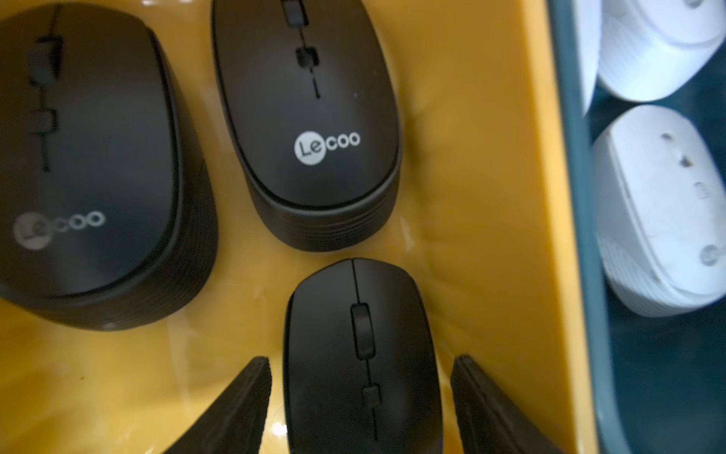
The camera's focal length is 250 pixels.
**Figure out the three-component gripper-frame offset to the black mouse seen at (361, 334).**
Right by 0.0 centimeters, then up by 1.9 centimeters, then back by 0.1 centimeters

